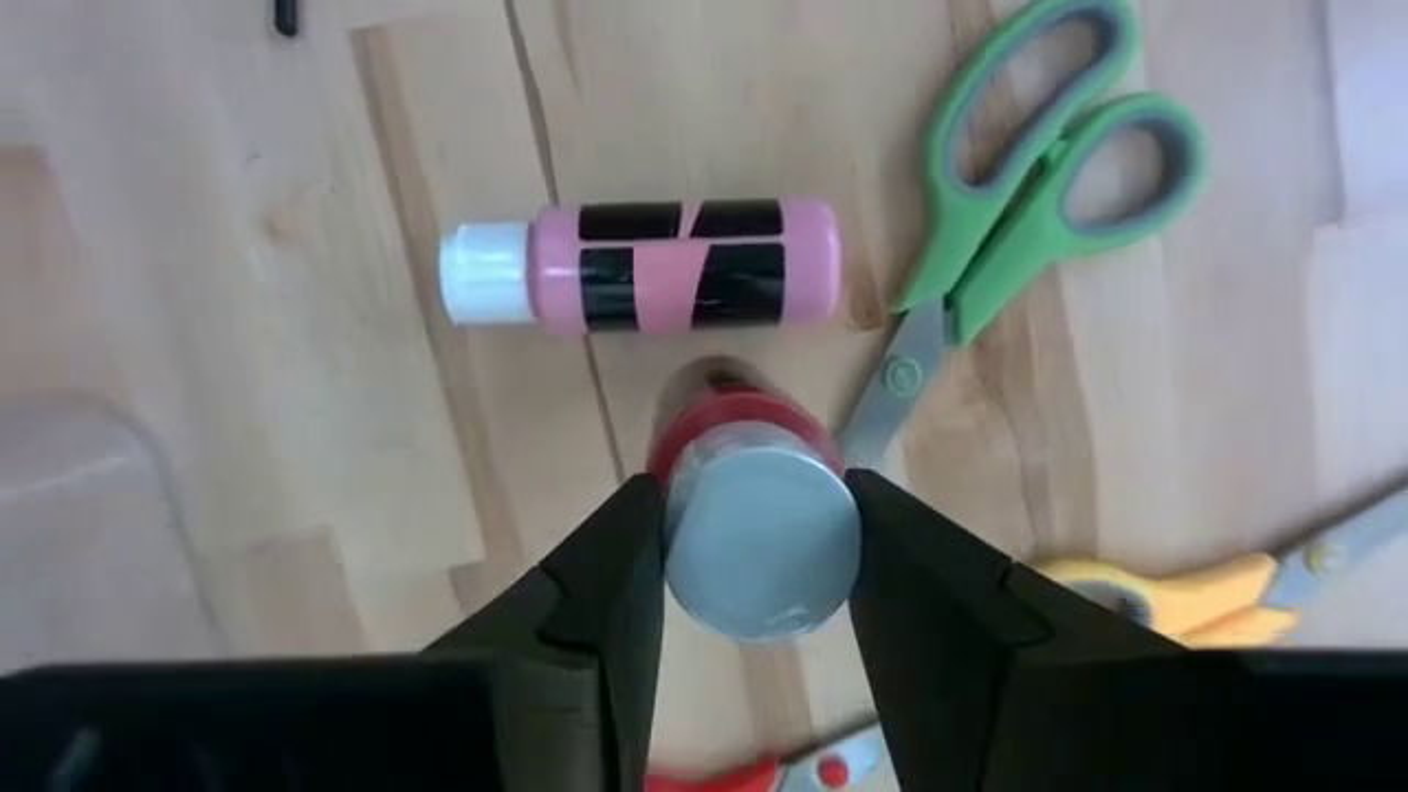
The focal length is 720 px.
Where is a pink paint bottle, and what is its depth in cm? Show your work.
Location: (652, 267)
Endpoints: (440, 276), (838, 259)
Apparent size = √((838 − 440)² + (276 − 259)²) = 398 px
True size ≈ 10.0 cm
Distance from the camera = focal length × true size / apparent size = 720 × 10.0 / 398 = 18.1 cm
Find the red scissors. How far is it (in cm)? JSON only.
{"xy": [839, 760], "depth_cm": 23.3}
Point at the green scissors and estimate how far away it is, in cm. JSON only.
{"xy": [1004, 232], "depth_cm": 20.2}
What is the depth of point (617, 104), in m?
0.20
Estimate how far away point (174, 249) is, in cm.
20.1
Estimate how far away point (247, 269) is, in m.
0.20
